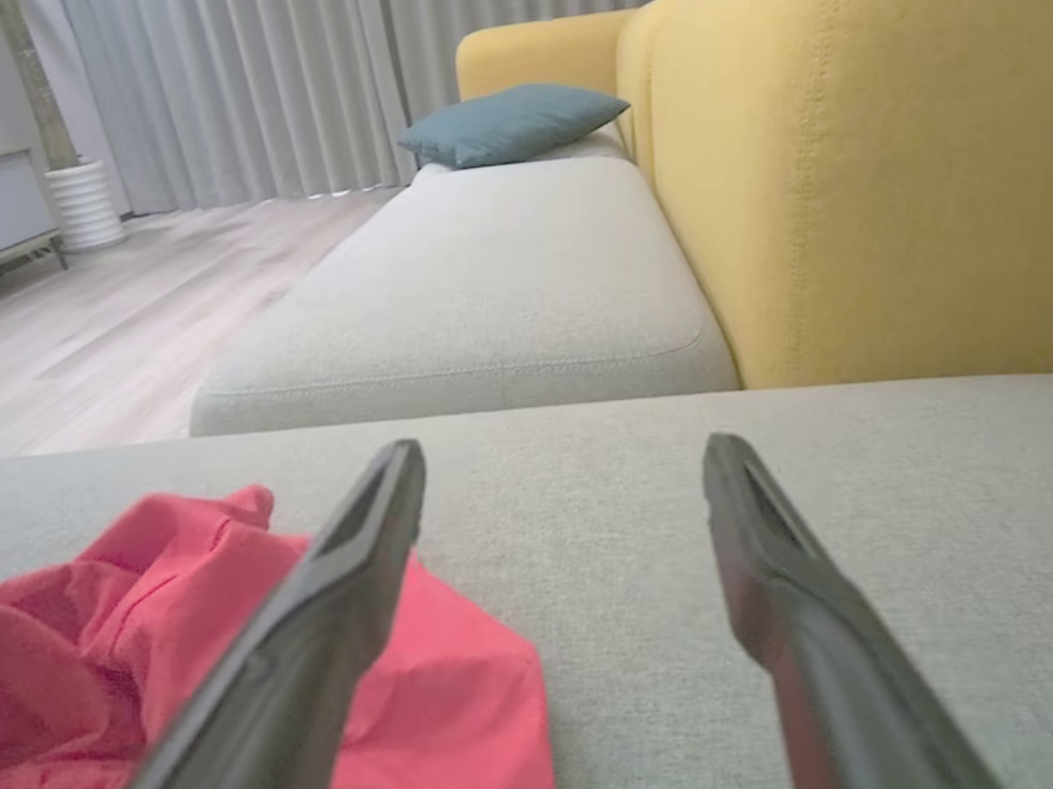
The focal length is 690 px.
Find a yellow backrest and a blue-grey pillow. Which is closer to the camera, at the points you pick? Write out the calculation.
Yellow backrest: at (912, 99), depth ≈ 48.4 cm
Blue-grey pillow: at (512, 124), depth ≈ 167.4 cm
Depths: 48.4 < 167.4
Closer to the camera: yellow backrest
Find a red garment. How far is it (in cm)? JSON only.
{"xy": [54, 662], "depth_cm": 20.8}
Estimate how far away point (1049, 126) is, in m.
0.483
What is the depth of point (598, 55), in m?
2.640
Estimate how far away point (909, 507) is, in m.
0.340
